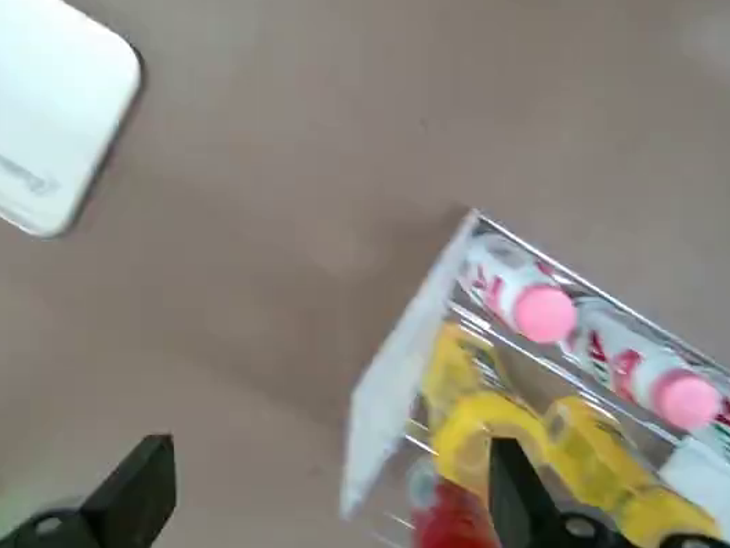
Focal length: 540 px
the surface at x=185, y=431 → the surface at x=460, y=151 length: 17 inches
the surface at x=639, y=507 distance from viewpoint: 13 inches
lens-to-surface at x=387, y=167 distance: 21 inches
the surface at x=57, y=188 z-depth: 22 inches
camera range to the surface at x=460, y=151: 21 inches
